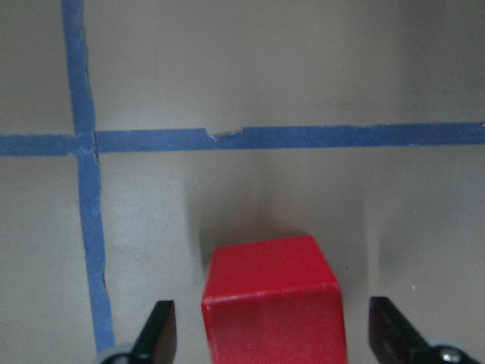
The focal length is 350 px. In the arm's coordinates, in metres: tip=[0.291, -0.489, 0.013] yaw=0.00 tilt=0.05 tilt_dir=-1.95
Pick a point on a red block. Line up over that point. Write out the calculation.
Red block: at (271, 299)
Where the gripper would land: (270, 311)
Offset right in the picture: about -0.002 m
Offset up in the picture: about 0.025 m
Picture right, in the arm's axes = (cos(yaw), sin(yaw)) = (cos(0.00), sin(0.00)) = (1.000, 0.000)
Picture up, in the arm's axes = (-sin(yaw), cos(yaw)) = (0.000, 1.000)
Move = offset right * picture right + offset up * picture up = -0.002 * (1.000, 0.000) + 0.025 * (0.000, 1.000) = (-0.002, 0.025) m
Target = tip + move = (0.291, -0.489) + (-0.002, 0.025) = (0.289, -0.464) m
Distance to move = sqrt((-0.002)^2 + 0.025^2) = 0.025 m
Lined up before the move (within 0.02 m)? 0.025 >= 0.02, so no
